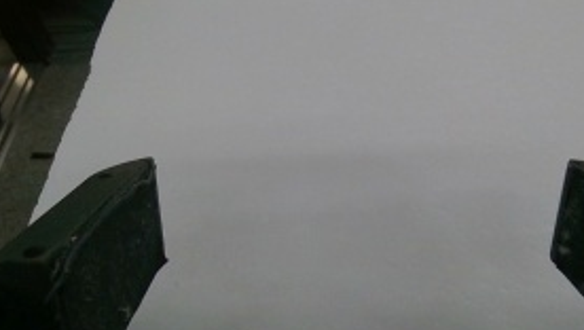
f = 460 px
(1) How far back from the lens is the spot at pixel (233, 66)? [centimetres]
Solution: Roughly 23.5 cm.
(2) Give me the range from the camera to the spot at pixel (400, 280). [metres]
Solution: Roughly 0.152 m.
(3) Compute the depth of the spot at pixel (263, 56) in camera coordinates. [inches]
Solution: Roughly 9.4 in.
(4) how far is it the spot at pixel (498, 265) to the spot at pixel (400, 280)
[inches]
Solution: Roughly 1.3 in.
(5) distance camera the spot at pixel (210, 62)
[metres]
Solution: Roughly 0.238 m.
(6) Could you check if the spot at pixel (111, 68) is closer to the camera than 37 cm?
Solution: Yes.
